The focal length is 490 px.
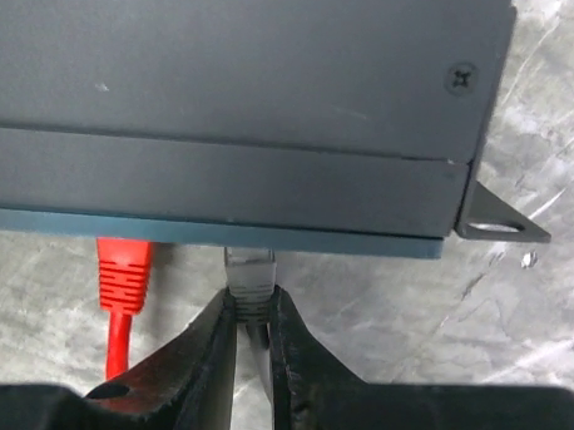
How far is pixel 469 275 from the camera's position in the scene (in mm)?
150

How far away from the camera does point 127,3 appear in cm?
7.9

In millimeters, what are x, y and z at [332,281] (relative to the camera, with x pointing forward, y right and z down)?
(149, 14, 20)

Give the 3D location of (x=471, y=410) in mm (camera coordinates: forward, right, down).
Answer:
(33, 12, 13)

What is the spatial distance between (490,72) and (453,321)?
93 millimetres

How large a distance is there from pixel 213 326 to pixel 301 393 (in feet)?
0.135

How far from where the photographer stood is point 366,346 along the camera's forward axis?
0.158 meters

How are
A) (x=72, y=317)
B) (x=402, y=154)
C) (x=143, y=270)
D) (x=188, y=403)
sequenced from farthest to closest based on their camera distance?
(x=72, y=317) → (x=143, y=270) → (x=402, y=154) → (x=188, y=403)

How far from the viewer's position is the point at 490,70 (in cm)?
8.6

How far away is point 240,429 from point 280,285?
0.196ft

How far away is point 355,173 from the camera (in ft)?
0.299

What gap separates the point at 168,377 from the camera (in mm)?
79

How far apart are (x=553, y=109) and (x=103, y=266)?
0.123 metres

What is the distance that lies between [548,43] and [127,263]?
11.8 cm

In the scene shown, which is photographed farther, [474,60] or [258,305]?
[258,305]

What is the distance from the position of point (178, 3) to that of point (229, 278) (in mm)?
76

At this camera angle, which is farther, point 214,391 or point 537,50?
point 537,50

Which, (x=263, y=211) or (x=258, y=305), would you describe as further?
(x=258, y=305)

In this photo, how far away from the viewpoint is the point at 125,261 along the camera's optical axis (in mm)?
118

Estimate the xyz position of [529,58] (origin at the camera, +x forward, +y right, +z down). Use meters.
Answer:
(0.128, 0.061, -0.039)

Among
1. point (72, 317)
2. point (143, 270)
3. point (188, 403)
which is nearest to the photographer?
point (188, 403)

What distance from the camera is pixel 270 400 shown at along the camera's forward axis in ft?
0.538

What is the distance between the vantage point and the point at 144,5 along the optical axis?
0.261ft
